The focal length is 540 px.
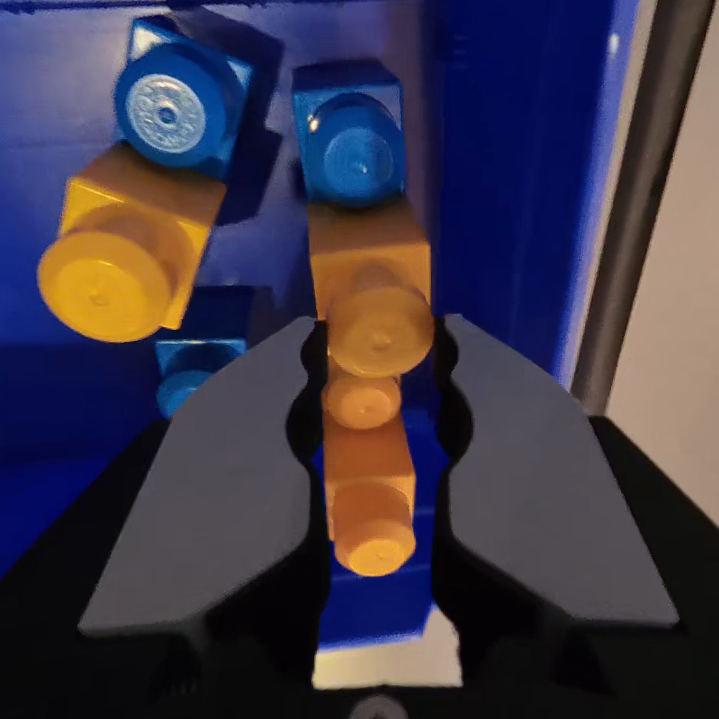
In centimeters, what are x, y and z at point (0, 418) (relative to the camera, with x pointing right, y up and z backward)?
(-16.0, -2.7, -25.1)

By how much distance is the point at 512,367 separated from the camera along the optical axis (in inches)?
4.22

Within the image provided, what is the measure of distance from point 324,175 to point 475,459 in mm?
93

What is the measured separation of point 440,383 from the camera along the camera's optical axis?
0.123 metres

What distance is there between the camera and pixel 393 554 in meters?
0.175

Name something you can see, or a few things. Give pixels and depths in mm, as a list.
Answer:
- orange block [370,270]: 134 mm
- blue block [349,139]: 139 mm

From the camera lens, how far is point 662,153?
20.7cm

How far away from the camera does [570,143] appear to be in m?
0.111

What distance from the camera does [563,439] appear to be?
89 millimetres

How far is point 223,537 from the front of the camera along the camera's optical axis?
0.245ft

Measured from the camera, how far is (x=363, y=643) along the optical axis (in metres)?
0.196

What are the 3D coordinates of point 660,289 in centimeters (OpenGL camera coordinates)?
(14.1, 3.2, -24.1)
